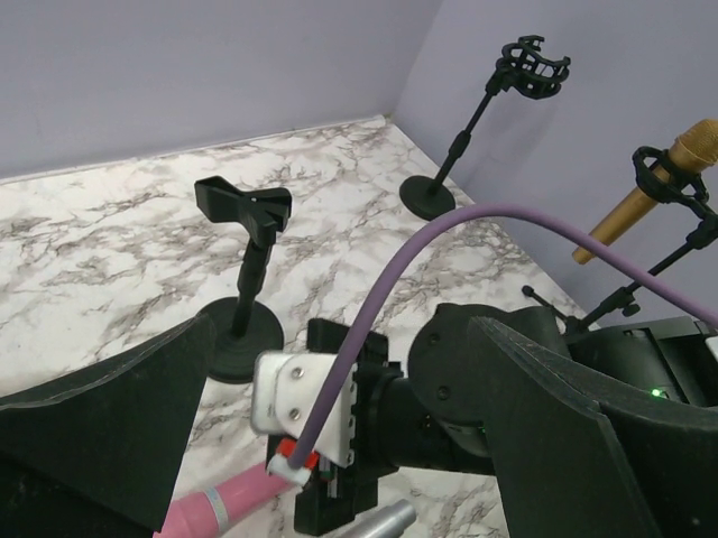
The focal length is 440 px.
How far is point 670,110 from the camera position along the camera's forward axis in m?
0.623

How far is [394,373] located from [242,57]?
1.792 feet

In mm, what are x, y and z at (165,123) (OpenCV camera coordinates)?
(-287, -220, 636)

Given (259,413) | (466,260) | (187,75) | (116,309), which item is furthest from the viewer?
(466,260)

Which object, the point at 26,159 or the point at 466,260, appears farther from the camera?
the point at 466,260

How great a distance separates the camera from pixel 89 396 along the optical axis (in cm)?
8.3

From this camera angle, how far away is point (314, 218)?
27.11 inches

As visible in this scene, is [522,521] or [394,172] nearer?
[522,521]

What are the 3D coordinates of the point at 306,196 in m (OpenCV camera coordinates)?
(-0.089, -0.126, 0.712)

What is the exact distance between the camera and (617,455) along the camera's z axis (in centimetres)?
6.6

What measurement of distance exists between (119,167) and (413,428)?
1.878 feet

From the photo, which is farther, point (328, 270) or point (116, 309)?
point (328, 270)

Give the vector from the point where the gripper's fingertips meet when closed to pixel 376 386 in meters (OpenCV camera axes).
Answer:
(0.016, 0.053, 0.135)

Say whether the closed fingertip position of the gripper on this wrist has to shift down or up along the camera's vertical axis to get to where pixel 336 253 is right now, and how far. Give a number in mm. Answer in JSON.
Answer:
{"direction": "up", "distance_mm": 49}

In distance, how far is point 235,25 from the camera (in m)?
0.590

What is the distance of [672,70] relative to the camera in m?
0.606

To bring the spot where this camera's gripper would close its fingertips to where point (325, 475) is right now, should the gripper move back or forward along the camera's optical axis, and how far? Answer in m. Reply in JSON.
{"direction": "forward", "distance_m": 0.104}

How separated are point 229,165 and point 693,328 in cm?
63.8

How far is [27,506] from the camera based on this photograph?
6.6 cm

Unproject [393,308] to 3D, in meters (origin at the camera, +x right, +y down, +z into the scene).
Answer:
(0.045, 0.049, 0.628)

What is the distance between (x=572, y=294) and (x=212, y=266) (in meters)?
0.640

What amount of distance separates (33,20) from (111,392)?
54.5 cm

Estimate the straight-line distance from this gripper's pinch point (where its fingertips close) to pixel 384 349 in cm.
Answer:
21.0

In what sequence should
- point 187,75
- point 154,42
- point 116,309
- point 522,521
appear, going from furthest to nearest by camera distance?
point 187,75 > point 154,42 > point 116,309 > point 522,521

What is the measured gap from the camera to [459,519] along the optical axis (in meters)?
0.477

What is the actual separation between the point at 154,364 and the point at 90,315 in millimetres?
446

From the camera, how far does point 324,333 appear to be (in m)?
0.284
